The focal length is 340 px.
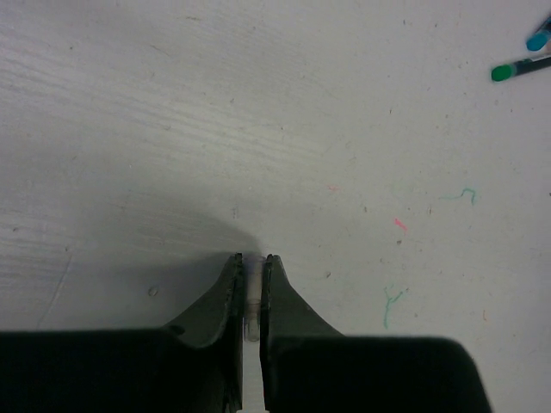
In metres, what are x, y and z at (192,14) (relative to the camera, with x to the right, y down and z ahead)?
(-0.035, -0.077, 0.131)

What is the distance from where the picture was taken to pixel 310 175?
0.16 m

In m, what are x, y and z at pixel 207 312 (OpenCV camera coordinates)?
(-0.019, 0.027, 0.086)

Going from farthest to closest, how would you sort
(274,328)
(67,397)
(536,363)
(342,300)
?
(536,363)
(342,300)
(274,328)
(67,397)

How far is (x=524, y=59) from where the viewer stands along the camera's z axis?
0.705ft

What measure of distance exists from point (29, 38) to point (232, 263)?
104 mm

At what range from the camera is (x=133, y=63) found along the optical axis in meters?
0.12

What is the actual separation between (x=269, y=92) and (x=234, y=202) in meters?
0.05

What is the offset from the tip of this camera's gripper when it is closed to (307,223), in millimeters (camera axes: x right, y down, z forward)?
(21, -17, 17)

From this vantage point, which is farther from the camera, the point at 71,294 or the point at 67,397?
the point at 71,294

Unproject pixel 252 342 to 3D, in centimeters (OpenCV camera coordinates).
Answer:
(-1.3, 6.3, 15.8)

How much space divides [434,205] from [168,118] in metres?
0.16

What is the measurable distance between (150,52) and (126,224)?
0.218 ft

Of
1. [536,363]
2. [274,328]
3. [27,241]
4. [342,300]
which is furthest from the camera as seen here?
[536,363]

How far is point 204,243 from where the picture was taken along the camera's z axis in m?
0.14

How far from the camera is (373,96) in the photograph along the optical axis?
0.568ft

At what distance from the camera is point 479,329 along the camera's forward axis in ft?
0.78

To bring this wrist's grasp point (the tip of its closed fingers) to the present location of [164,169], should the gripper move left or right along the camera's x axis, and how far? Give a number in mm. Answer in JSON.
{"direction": "left", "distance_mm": 38}

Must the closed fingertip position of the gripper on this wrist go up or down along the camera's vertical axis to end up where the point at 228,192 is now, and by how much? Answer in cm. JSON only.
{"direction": "up", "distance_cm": 3.2}

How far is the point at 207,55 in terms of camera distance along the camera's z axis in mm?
135

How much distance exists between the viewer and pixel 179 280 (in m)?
0.14

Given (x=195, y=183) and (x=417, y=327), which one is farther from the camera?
(x=417, y=327)

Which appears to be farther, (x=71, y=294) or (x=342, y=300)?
(x=342, y=300)

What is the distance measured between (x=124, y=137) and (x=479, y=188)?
21.3 centimetres

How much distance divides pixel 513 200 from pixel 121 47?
10.18 inches

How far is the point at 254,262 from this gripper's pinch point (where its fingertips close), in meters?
0.008

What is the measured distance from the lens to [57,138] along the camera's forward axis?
117mm
